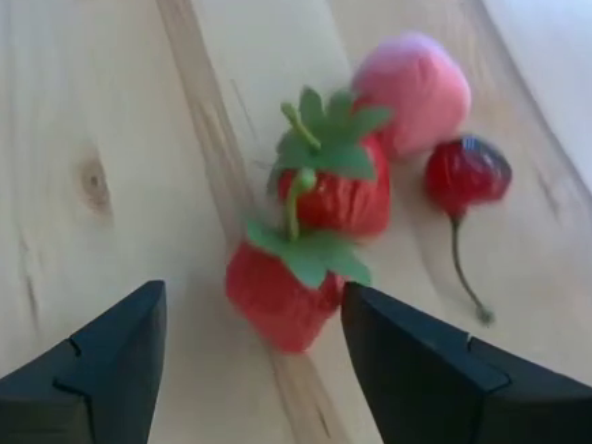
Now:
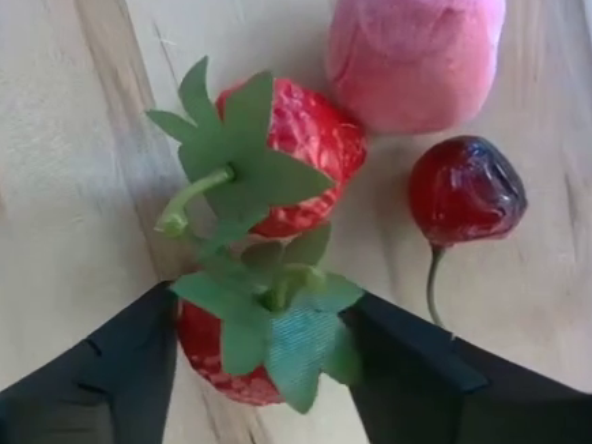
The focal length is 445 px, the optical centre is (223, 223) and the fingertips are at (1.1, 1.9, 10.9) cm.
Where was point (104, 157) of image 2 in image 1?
[194, 171]
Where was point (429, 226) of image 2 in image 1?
[446, 197]
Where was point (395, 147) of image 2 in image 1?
[409, 161]
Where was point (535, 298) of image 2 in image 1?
[541, 269]
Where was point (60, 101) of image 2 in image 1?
[163, 131]
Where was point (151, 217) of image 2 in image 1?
[228, 213]
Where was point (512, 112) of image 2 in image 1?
[487, 131]
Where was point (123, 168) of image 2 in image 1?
[208, 178]
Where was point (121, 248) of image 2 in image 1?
[203, 241]
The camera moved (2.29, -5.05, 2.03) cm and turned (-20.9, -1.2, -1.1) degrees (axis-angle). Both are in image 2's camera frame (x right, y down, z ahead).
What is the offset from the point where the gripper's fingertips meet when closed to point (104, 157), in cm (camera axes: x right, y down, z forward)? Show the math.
Same point in image 1: (194, 171)
Lens distortion: small
Without the rotation = (194, 171) rotated by (20.9, 1.2, 1.1) degrees = (203, -10)
Parallax in y = -10 - 157 = -167 px
Pixels from centre = -10 - 223 = -233 px
Depth = (focal length * move down - pixels from centre * move ahead) / parallax = (445 * (-5.05) - (-233) * 2.03) / (-167) = (-2247.25 - (-472.99)) / (-167) = -1774.26 / (-167) = 10.6 cm
Right of the camera = (x - centre x) * depth / focal length = (104 - 223) * 10.6 / 445 = -2.8 cm
Down from the camera = (y - centre y) * depth / focal length = (157 - 223) * 10.6 / 445 = -1.6 cm
From the fingertips = (right, down, depth) - fingertips = (-2.8, -1.6, 10.6) - (1.1, 1.9, 10.9) = (-3.9, -3.5, -0.3) cm
Between the fingers? no
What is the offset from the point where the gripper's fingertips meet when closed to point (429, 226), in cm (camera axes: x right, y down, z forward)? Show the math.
Same point in image 1: (446, 197)
Lens distortion: small
Without the rotation = (446, 197) rotated by (20.9, 1.2, 1.1) degrees = (482, 26)
Parallax in y = 26 - 226 = -200 px
Pixels from centre = 26 - 223 = -197 px
Depth = (focal length * move down - pixels from centre * move ahead) / parallax = (445 * (-5.05) - (-197) * 2.03) / (-200) = (-2247.25 - (-399.91)) / (-200) = -1847.34 / (-200) = 9.2 cm
Right of the camera = (x - centre x) * depth / focal length = (429 - 223) * 9.2 / 445 = 4.3 cm
Down from the camera = (y - centre y) * depth / focal length = (226 - 223) * 9.2 / 445 = 0.1 cm
From the fingertips = (right, down, depth) - fingertips = (4.3, 0.1, 9.2) - (1.1, 1.9, 10.9) = (3.2, -1.8, -1.7) cm
Between the fingers? no
